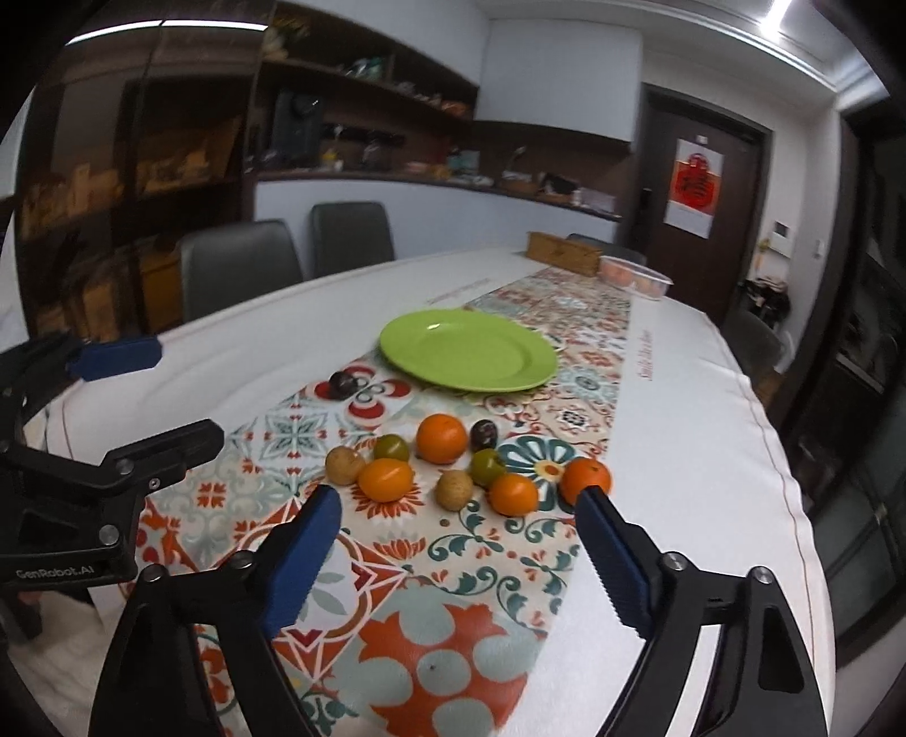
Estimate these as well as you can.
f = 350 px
Measure the width of the oval orange fruit at pixel (441, 439) from the image.
1. 2.3 centimeters
2. 1.3 centimeters
3. 6.9 centimeters
4. 4.0 centimeters
4. 4.0 centimeters
How far is the patterned tile runner at pixel (419, 630) located from the oval orange fruit at pixel (441, 439)?
1. 3.4 centimeters
2. 1.7 centimeters
3. 13.9 centimeters
4. 6.8 centimeters
3. 13.9 centimeters
Give me the depth of the green plate at pixel (457, 349).
1. 25.6 centimeters
2. 43.9 centimeters
2. 43.9 centimeters
I want the one farther from the camera, the oval orange fruit at pixel (441, 439) or the patterned tile runner at pixel (419, 630).
1. the oval orange fruit
2. the patterned tile runner
1. the oval orange fruit
